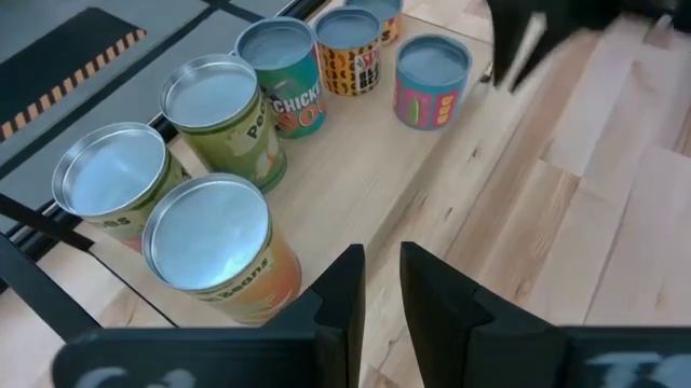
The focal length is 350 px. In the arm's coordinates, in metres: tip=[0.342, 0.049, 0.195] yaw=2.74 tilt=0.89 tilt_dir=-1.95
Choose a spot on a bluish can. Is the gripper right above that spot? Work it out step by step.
Bluish can: pixel (433, 59)
Spot straight below the gripper: (368, 350)
Offset right in the image ≈ 0.060 m
Offset up in the image ≈ 0.219 m
Image right, in the arm's axes = (cos(yaw), sin(yaw)) = (cos(2.74), sin(2.74)) = (-0.920, 0.391)
Image up, in the arm's axes = (-sin(yaw), cos(yaw)) = (-0.391, -0.920)
Move = offset right · image right + offset up · image up = 0.060 · (-0.920, 0.391) + 0.219 · (-0.391, -0.920) = (-0.141, -0.178) m
Goal = tip + move = (0.342, 0.049) + (-0.141, -0.178) = (0.201, -0.129) m
Distance to move = √((-0.141)² + (-0.178)²) = 0.227 m
Lined up (within 0.02 m)? 0.227 ≥ 0.02, so no
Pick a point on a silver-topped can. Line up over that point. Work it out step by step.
Silver-topped can: pixel (219, 254)
Spot straight below the gripper: (368, 350)
Offset right in the image ≈ -0.078 m
Offset up in the image ≈ 0.028 m
Image right, in the arm's axes = (cos(yaw), sin(yaw)) = (cos(2.74), sin(2.74)) = (-0.920, 0.391)
Image up, in the arm's axes = (-sin(yaw), cos(yaw)) = (-0.391, -0.920)
Move = offset right · image right + offset up · image up = -0.078 · (-0.920, 0.391) + 0.028 · (-0.391, -0.920) = (0.061, -0.056) m
Goal = tip + move = (0.342, 0.049) + (0.061, -0.056) = (0.403, -0.007) m
Distance to move = √(0.061² + (-0.056)²) = 0.083 m
Lined up before the move (within 0.02 m)? 0.083 ≥ 0.02, so no
